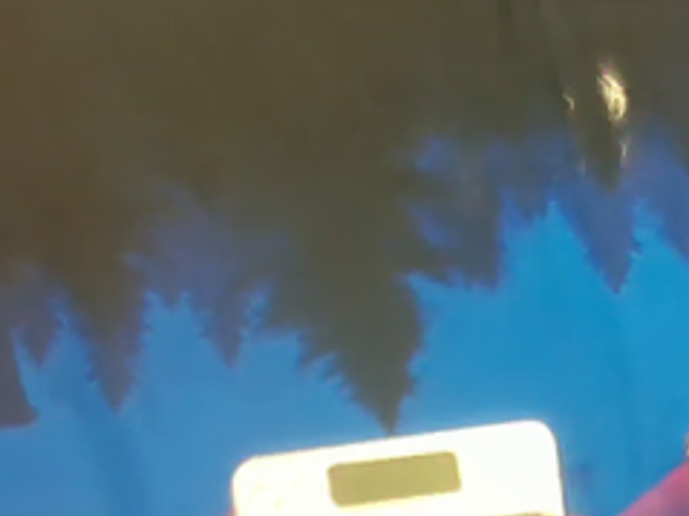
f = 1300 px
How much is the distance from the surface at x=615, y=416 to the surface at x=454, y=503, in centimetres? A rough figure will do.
6 centimetres
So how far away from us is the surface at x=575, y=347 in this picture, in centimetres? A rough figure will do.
42 centimetres
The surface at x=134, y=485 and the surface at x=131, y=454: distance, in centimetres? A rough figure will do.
1 centimetre
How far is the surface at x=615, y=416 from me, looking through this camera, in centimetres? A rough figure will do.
42 centimetres
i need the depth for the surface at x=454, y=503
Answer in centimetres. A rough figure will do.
42 centimetres
